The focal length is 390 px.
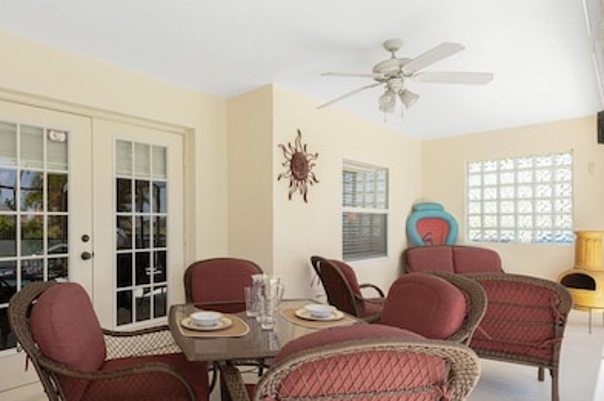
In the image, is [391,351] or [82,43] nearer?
[391,351]

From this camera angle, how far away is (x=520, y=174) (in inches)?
247

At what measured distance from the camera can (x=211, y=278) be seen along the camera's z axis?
2.84 m

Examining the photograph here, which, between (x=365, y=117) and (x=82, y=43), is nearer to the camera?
(x=82, y=43)

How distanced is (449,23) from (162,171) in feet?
8.56

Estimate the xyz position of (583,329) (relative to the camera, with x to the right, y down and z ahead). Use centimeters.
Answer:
(314, 151, 515)

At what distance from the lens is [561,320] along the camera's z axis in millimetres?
2946

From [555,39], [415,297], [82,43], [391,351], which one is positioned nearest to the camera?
[391,351]

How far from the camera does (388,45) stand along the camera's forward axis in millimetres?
3040

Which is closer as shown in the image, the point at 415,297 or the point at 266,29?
the point at 415,297

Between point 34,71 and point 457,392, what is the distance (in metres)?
3.15

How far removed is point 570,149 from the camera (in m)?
5.90

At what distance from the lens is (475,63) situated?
3.73 meters

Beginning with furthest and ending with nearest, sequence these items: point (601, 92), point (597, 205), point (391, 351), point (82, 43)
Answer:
point (597, 205) → point (601, 92) → point (82, 43) → point (391, 351)

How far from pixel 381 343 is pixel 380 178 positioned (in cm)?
490

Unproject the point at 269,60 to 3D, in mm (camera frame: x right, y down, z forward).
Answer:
(-304, -1163, 3298)

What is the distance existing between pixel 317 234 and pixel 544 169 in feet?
11.9

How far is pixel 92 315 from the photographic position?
1818 mm

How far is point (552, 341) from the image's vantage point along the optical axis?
2.95 m

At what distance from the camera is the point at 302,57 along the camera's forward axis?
10.8 feet

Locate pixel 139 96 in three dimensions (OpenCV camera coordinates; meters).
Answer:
(-1.47, -0.94, 3.29)

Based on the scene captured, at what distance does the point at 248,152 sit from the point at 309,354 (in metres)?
3.14

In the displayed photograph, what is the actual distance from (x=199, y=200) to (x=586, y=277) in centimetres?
478
